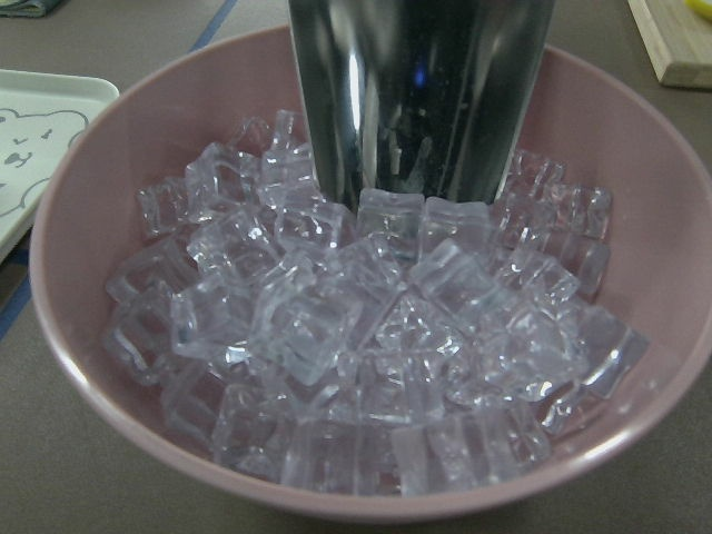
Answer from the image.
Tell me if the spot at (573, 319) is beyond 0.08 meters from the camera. yes
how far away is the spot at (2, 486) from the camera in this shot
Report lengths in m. 0.195
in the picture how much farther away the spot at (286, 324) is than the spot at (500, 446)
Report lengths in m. 0.021
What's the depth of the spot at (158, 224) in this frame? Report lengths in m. 0.193
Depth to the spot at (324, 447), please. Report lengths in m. 0.141
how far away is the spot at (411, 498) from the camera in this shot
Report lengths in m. 0.099
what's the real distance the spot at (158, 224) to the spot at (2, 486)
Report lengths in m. 0.117
